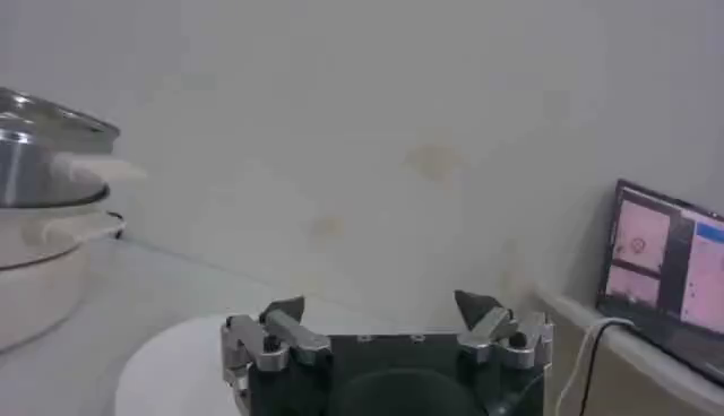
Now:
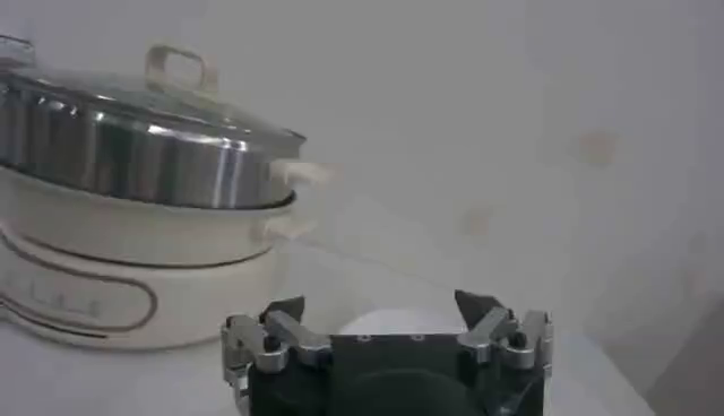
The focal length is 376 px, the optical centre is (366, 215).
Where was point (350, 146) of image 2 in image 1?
[200, 145]
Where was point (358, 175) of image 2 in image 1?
[209, 176]
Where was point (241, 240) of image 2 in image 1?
[15, 241]
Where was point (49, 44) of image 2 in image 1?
out of view
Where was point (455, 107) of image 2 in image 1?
[307, 113]
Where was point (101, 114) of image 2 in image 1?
out of view
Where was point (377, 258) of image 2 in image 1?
[230, 261]
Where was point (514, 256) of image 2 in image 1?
[363, 258]
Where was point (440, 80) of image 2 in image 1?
[293, 85]
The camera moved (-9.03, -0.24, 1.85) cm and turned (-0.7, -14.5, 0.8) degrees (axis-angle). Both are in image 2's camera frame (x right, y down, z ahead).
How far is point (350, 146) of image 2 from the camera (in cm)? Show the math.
Same point in image 1: (200, 145)
Lens distortion: small
With the camera's turn undone = (200, 145) rotated by (0.7, 14.5, -0.8) degrees = (303, 147)
Shift in x = 303 - 350 = -47 px
Pixels from centre = 303 - 366 = -63 px
Depth = (focal length * move right - pixels from centre * move ahead) / shift = (376 * (-9.03) - (-63) * 1.85) / (-47) = (-3395.28 - (-116.55)) / (-47) = -3278.73 / (-47) = 69.8 cm
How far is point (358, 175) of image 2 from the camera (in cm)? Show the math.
Same point in image 1: (209, 176)
Lens distortion: small
With the camera's turn undone = (209, 176) rotated by (0.7, 14.5, -0.8) degrees = (311, 176)
Shift in x = 311 - 358 = -47 px
Pixels from centre = 311 - 366 = -55 px
Depth = (focal length * move right - pixels from centre * move ahead) / shift = (376 * (-9.03) - (-55) * 1.85) / (-47) = (-3395.28 - (-101.75)) / (-47) = -3293.53 / (-47) = 70.1 cm
